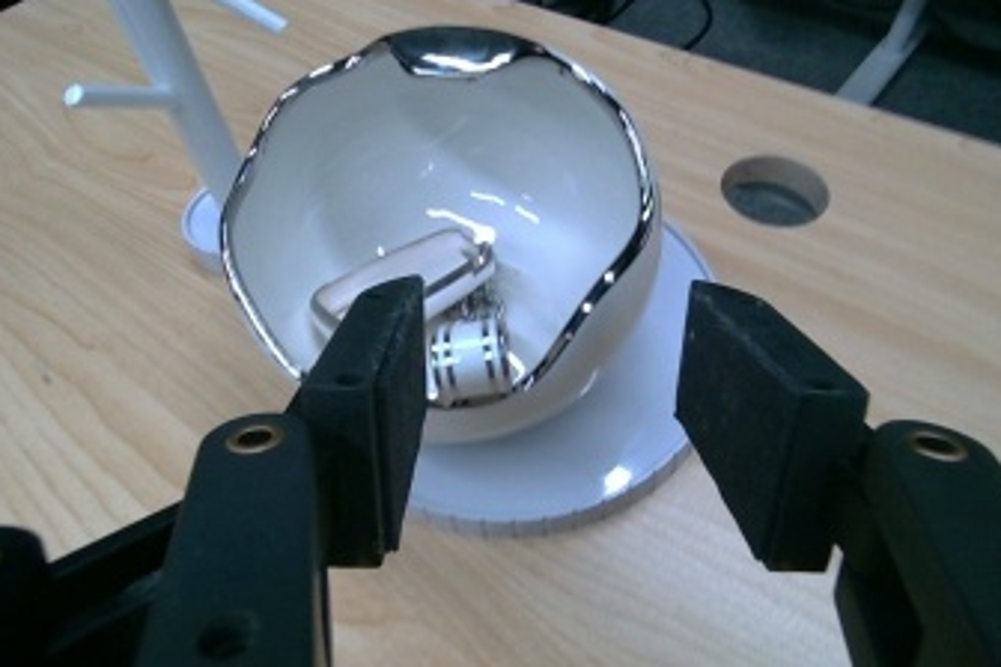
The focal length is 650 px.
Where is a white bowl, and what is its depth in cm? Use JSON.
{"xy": [448, 132], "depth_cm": 24.3}
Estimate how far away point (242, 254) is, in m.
0.198
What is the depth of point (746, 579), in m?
0.209
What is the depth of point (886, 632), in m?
0.064
